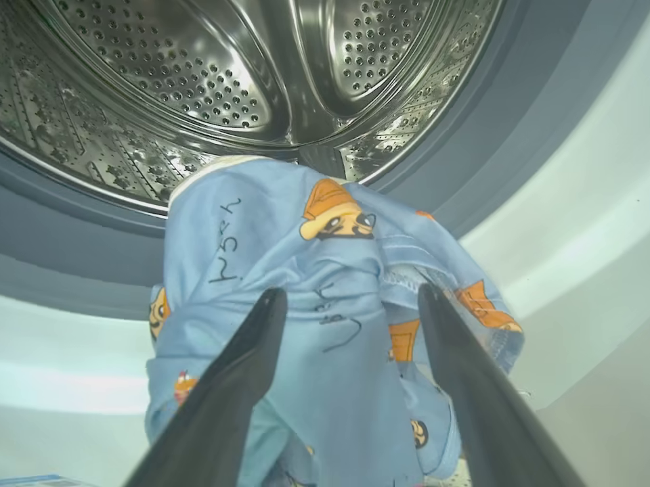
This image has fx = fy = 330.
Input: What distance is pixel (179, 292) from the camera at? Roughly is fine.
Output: About 15 cm
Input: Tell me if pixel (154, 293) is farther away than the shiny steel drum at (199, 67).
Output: No
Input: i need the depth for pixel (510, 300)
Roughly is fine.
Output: About 20 cm
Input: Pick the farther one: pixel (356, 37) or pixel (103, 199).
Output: Pixel (356, 37)
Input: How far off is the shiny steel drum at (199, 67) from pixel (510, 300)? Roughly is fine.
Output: About 45 cm
